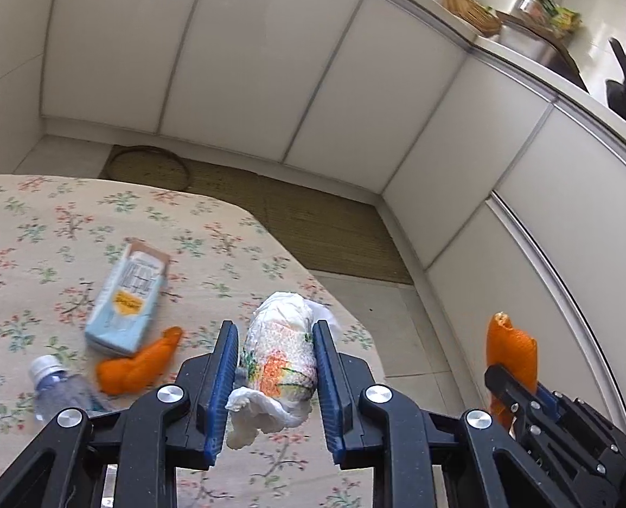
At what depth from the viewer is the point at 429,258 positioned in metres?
0.958

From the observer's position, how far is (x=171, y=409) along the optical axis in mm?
66

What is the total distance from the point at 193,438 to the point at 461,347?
864mm

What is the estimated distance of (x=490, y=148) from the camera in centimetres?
78.9

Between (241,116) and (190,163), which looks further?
(190,163)

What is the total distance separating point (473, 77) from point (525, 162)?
34.9cm

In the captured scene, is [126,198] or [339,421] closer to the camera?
[339,421]

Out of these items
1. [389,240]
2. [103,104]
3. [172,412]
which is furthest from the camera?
[389,240]

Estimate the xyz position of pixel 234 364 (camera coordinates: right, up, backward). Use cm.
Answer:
(-2.5, -3.6, -10.3)

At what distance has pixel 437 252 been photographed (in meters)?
0.932

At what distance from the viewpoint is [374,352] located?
0.417 meters

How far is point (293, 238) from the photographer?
0.939 m

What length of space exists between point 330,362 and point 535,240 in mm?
756

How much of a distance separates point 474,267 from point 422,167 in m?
0.392

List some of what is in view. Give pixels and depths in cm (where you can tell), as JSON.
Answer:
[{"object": "light-blue carton", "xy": [127, 297], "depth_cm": 27.2}, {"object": "clear plastic bottle", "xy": [59, 389]}, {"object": "crumpled printed wrapper", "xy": [279, 357], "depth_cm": 10.3}]

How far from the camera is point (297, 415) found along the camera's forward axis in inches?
3.75

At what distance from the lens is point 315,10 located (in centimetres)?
69.9

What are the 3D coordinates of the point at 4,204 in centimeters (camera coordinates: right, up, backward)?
(-38.0, 6.2, -27.9)
